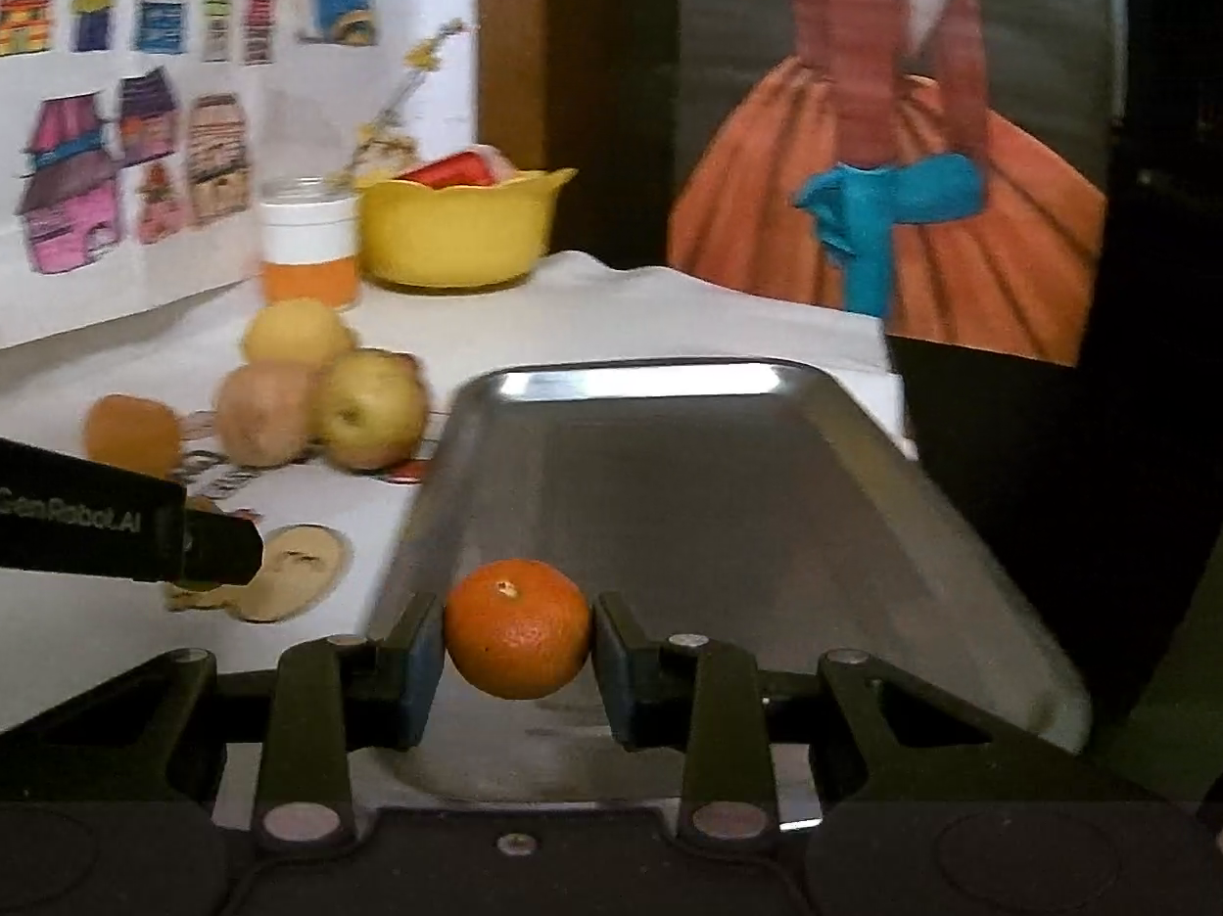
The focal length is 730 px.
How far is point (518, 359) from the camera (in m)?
0.478
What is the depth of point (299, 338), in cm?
38.7
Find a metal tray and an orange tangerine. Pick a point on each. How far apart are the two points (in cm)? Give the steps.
Metal tray: at (706, 485), depth ~ 30.6 cm
Orange tangerine: at (520, 627), depth ~ 13.0 cm
Offset across the image ~ 8.2 cm
Depth offset = 30.6 - 13.0 = 17.6 cm
Straight-line distance = sqrt(offset across the image**2 + depth offset**2) = sqrt(8.2**2 + 17.6**2) = 19.4 cm
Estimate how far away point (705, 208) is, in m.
0.904
